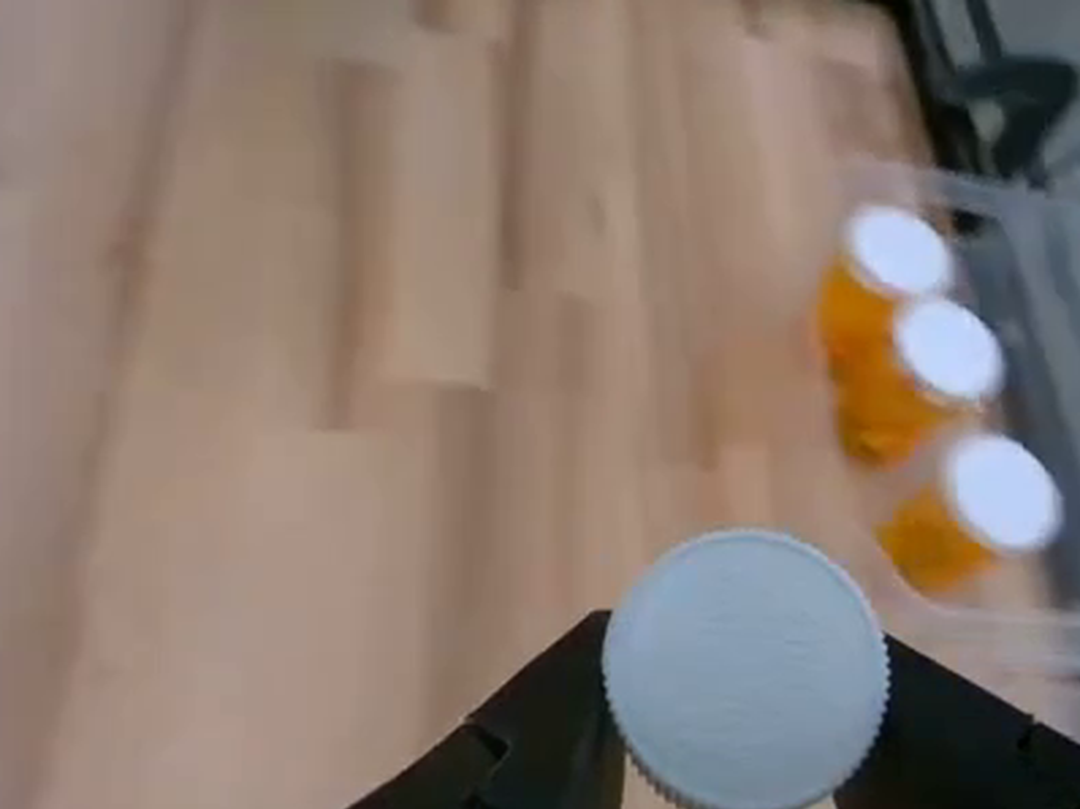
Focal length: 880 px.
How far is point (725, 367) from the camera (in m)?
0.402
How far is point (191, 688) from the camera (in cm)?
28.6
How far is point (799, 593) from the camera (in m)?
0.083
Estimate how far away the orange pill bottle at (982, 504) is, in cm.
34.4
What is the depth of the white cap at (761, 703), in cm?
8.0
